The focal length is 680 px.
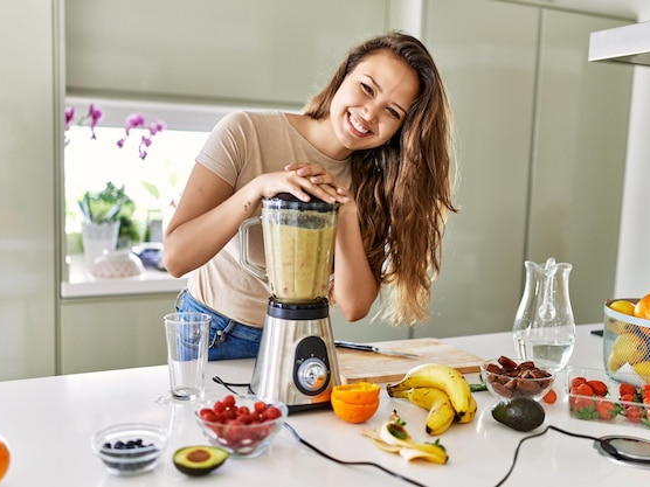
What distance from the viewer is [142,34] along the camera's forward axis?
7.64ft

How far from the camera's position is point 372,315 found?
104 inches

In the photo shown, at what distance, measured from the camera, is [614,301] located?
4.40ft

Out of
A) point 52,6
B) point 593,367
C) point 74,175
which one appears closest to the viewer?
point 593,367

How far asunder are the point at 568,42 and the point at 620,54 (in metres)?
1.53

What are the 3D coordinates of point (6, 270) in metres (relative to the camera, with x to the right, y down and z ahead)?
(-0.98, 0.08, 2.13)

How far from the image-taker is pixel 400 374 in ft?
4.06

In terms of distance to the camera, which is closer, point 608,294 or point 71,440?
point 71,440

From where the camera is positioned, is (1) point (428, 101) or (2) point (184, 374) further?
(1) point (428, 101)

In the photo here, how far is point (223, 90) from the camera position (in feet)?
8.12

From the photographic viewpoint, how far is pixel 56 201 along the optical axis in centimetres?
216

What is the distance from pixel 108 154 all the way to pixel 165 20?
0.59 meters

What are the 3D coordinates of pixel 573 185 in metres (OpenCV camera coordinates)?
(1.06, -0.25, 2.88)

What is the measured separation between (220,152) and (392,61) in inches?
15.7

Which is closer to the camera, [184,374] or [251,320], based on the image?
[184,374]

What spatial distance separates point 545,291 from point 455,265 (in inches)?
56.0

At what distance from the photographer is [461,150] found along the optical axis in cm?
265

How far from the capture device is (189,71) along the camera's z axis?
7.93ft

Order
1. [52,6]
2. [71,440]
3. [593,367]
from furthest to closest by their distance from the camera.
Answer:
[52,6] → [593,367] → [71,440]

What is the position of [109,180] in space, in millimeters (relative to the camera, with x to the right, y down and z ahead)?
(-837, -245, 2663)

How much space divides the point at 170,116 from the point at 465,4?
1203 mm

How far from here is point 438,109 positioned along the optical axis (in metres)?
1.44

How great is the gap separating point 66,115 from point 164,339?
85 centimetres
